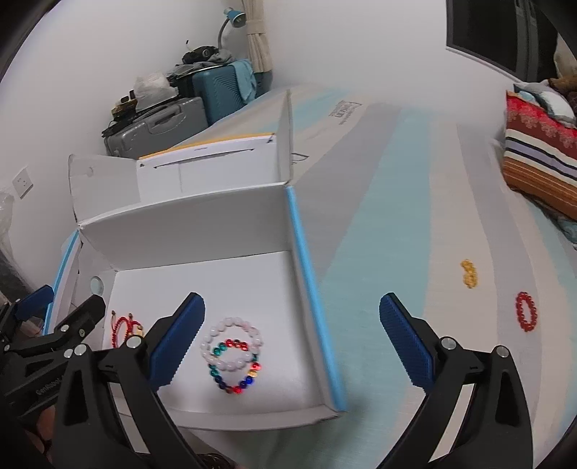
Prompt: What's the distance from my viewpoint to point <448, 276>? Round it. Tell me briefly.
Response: Point <448, 276> has a depth from the camera of 11in.

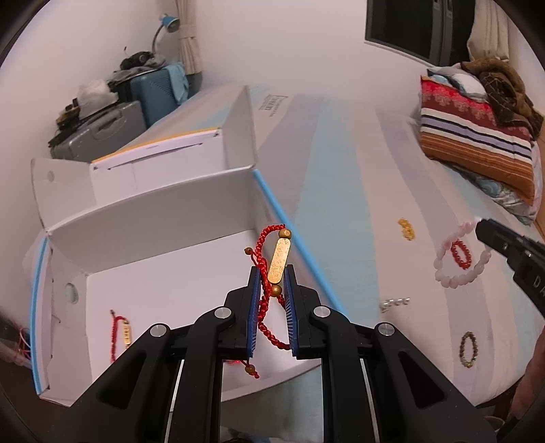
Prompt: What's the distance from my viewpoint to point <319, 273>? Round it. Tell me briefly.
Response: Point <319, 273> has a depth from the camera of 7in.

